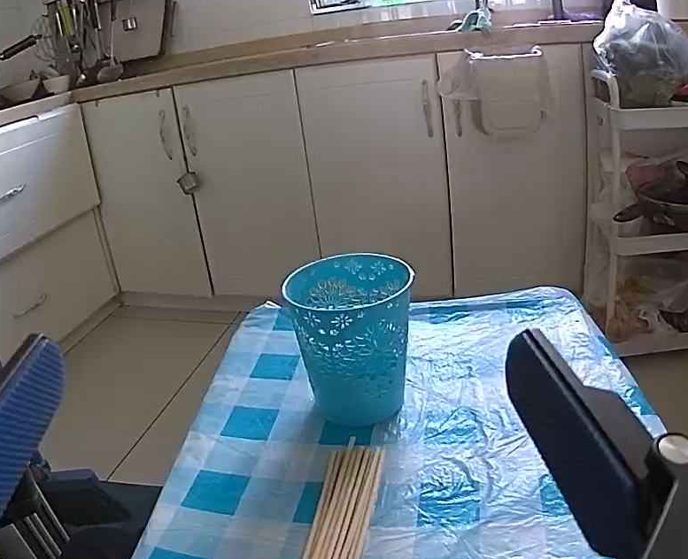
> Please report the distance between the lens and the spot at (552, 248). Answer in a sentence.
It's 1.37 meters away.
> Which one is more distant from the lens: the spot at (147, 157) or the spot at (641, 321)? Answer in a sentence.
That would be the spot at (147, 157).
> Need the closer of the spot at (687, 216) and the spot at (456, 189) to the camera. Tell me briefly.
Looks like the spot at (687, 216).
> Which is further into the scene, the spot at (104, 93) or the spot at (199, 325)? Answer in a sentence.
The spot at (199, 325) is the more distant one.
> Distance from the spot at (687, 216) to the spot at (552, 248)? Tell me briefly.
About 0.42 meters apart.
